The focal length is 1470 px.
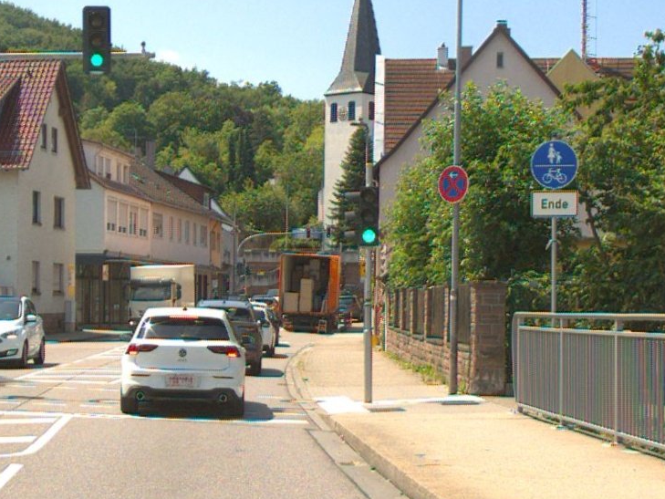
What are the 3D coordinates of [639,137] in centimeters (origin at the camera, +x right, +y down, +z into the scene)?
(488, -170, 2407)

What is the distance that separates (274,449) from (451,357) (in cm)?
1183

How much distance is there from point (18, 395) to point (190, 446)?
809cm

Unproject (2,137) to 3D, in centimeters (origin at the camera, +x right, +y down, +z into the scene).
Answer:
(-1403, -457, 6202)

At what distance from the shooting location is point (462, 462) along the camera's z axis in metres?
13.8

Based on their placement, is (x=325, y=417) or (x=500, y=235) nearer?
(x=325, y=417)

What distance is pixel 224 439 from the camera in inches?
674

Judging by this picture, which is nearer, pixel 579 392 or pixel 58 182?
pixel 579 392

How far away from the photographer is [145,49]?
23.8 m

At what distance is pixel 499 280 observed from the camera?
24.2 m

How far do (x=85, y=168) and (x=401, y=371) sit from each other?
40.5 meters

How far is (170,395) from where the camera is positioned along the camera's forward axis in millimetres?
19754

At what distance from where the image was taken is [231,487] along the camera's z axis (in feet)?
40.7

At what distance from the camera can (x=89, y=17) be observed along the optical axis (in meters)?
23.4

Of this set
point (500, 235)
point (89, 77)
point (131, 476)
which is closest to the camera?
point (131, 476)

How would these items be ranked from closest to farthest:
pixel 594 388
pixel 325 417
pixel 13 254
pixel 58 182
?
pixel 594 388 → pixel 325 417 → pixel 13 254 → pixel 58 182

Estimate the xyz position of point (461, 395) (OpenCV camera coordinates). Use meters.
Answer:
(2.05, 2.24, 23.76)

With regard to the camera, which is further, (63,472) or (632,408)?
(632,408)

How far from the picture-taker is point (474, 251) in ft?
88.9

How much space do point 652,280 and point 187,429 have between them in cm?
884

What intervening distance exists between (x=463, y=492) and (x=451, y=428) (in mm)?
6096

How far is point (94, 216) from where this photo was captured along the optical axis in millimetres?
74881

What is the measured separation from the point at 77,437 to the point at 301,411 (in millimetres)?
5298
